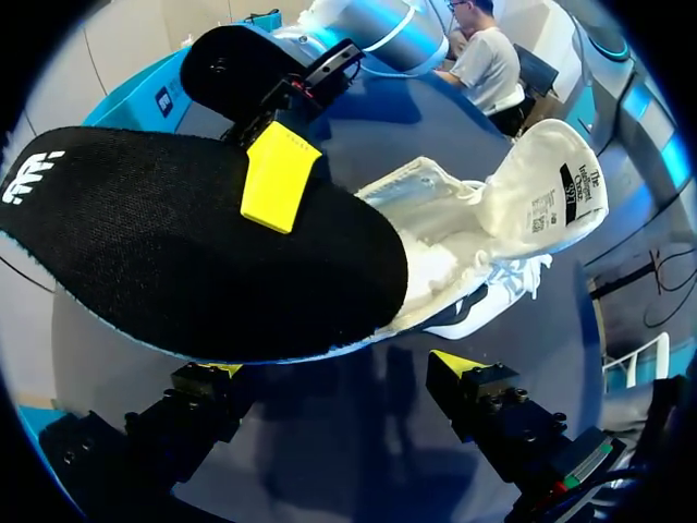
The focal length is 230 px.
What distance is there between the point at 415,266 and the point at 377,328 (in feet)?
0.344

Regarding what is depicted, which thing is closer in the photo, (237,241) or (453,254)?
(237,241)

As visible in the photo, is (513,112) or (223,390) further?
(513,112)

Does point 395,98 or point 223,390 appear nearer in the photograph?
point 223,390

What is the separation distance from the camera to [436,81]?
413mm

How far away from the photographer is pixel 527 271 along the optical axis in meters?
0.137

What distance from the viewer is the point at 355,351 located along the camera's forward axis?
181mm

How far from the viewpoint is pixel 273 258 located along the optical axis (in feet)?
0.237

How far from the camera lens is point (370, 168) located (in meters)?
0.258

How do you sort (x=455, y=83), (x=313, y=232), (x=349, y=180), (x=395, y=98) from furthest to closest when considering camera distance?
1. (x=455, y=83)
2. (x=395, y=98)
3. (x=349, y=180)
4. (x=313, y=232)

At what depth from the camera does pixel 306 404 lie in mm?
161

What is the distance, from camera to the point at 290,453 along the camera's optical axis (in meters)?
0.142

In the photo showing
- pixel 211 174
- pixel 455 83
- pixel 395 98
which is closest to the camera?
pixel 211 174

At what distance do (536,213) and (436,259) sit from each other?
0.103m

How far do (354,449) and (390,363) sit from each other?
83mm

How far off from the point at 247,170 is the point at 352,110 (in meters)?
0.321

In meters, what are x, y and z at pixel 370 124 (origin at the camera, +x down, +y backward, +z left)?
(-0.211, -0.296, -0.036)

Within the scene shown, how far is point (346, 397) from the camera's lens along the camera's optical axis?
0.545ft

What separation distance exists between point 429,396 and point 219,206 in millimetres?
202

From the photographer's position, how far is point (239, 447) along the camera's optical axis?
13.9 cm

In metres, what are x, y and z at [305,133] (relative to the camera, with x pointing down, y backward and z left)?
(-0.057, -0.086, 0.018)

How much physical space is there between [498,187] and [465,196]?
0.023 metres

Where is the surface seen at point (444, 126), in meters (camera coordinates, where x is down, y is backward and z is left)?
(-0.239, -0.315, -0.168)
